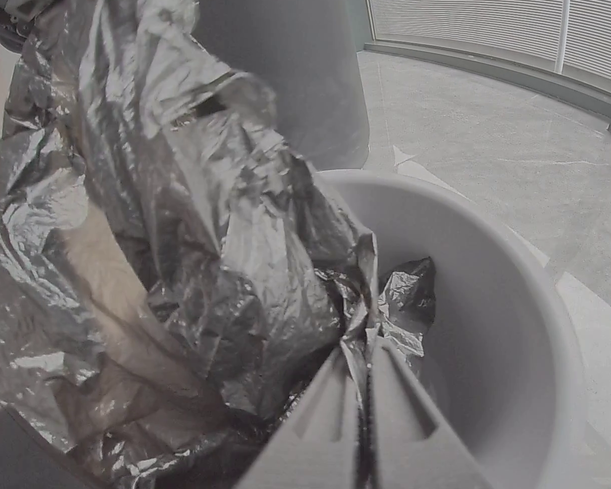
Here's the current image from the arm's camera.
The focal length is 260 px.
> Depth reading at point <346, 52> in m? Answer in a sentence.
The camera is 0.348 metres from point <346, 52>.
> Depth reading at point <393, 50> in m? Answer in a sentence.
The camera is 0.992 metres from point <393, 50>.
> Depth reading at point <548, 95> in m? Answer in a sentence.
The camera is 0.451 metres from point <548, 95>.
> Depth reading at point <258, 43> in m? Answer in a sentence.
The camera is 0.291 metres from point <258, 43>.
